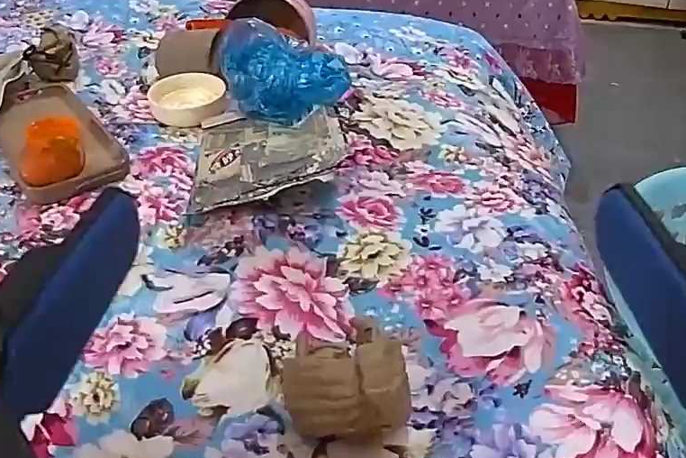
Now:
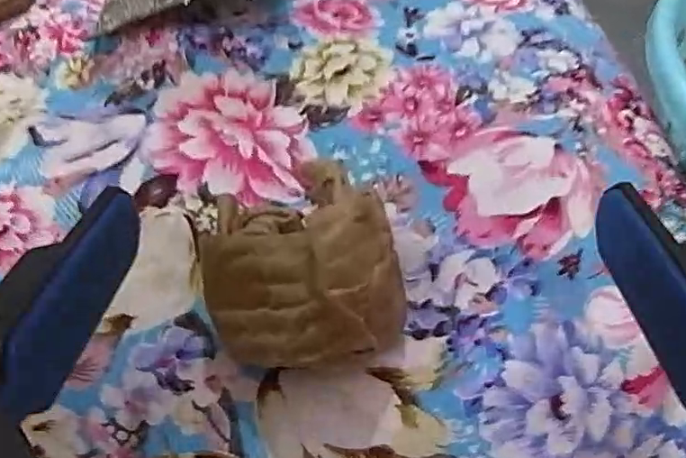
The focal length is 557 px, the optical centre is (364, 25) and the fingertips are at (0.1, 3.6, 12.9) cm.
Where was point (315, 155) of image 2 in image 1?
[353, 312]
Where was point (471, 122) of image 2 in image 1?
[463, 295]
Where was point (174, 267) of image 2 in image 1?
[255, 378]
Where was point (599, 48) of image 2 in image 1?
[566, 241]
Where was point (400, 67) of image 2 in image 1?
[415, 254]
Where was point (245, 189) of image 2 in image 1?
[304, 332]
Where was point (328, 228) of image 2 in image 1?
[367, 356]
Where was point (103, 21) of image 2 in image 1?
[196, 202]
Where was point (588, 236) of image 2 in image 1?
[536, 372]
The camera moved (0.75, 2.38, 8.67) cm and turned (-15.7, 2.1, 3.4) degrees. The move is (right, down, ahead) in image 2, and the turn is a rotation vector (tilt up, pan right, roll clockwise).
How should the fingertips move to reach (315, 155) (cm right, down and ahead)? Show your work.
Same point in image 1: (353, 312)
Lens distortion: significant, but it mostly cancels in the depth
Without the rotation = (353, 312) rotated by (15.7, -2.1, -3.4) degrees = (346, 140)
Parallax in x = 346 - 315 = 31 px
Pixels from centre = 346 - 364 = -18 px
Depth = (focal length * move right - pixels from centre * move ahead) / parallax = (557 * 0.75 - (-18) * 8.67) / 31 = (417.75 - (-156.06)) / 31 = 573.81 / 31 = 18.5 cm
Right of the camera = (x - centre x) * depth / focal length = (315 - 364) * 18.5 / 557 = -1.6 cm
Down from the camera = (y - centre y) * depth / focal length = (155 - 25) * 18.5 / 557 = 4.3 cm
Offset = (right, down, depth) - fingertips = (-1.6, 4.3, 18.5) - (0.1, 3.6, 12.9) = (-1.7, 0.7, 5.6) cm
If I closed now, would that point be between the fingertips? no
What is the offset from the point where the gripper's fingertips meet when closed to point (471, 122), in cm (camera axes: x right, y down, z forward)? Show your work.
Same point in image 1: (463, 295)
Lens distortion: too large to triangulate
Depth: about 18.4 cm
Right of the camera = (x - centre x) * depth / focal length = (471 - 364) * 18.4 / 557 = 3.5 cm
Down from the camera = (y - centre y) * depth / focal length = (122 - 25) * 18.4 / 557 = 3.2 cm
Offset = (right, down, depth) - fingertips = (3.5, 3.2, 18.4) - (0.1, 3.6, 12.9) = (3.4, -0.4, 5.5) cm
If I closed now, would that point be between the fingertips? no
